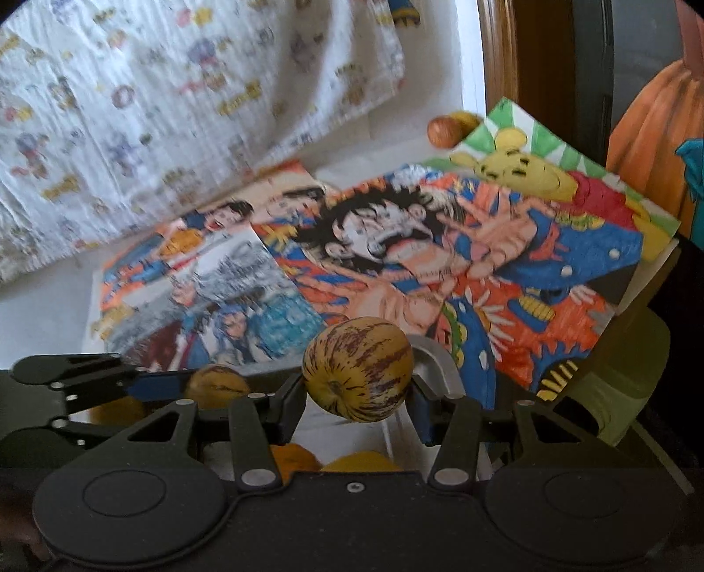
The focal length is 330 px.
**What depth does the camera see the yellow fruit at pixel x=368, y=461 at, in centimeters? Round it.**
14

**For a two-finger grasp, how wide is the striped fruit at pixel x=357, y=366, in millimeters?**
41

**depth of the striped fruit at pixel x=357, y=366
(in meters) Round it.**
0.11

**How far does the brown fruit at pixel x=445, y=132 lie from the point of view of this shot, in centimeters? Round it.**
50

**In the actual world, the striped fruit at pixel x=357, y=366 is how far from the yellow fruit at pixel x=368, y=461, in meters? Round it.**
0.06

